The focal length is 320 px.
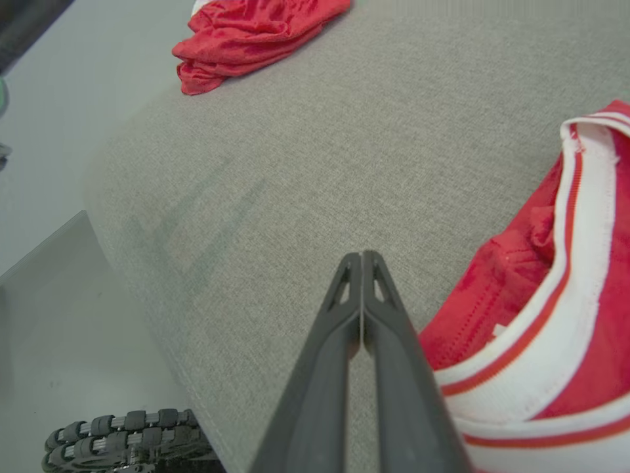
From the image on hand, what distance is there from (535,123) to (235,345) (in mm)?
222

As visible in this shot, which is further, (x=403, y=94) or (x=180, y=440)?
(x=180, y=440)

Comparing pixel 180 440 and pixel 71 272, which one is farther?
pixel 71 272

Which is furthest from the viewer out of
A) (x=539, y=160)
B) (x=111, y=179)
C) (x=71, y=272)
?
(x=71, y=272)

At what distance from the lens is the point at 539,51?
21.2 centimetres

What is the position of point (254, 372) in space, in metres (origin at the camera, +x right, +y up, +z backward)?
(-0.033, -0.075, -0.182)

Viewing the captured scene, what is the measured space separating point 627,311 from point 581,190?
0.05 meters

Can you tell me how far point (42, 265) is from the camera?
0.90 meters

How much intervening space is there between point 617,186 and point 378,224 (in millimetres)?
111

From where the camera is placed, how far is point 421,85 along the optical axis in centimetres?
23.2

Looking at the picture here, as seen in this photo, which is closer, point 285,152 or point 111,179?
point 285,152

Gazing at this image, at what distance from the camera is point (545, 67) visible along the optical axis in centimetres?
20.1

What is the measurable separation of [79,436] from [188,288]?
11.28 inches

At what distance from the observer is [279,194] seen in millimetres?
231

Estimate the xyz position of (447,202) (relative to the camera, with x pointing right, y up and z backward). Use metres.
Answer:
(0.074, 0.019, -0.173)

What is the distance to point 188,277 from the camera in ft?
0.77

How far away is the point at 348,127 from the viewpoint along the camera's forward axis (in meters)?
0.24

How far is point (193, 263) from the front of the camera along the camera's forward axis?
240 millimetres

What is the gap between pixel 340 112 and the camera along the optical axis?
0.816 feet

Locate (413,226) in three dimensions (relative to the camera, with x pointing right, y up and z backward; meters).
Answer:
(0.055, 0.005, -0.175)

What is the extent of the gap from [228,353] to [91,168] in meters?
0.31

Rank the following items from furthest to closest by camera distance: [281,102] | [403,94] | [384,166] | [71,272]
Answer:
[71,272] → [281,102] → [403,94] → [384,166]

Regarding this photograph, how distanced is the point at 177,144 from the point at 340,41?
7.37 inches
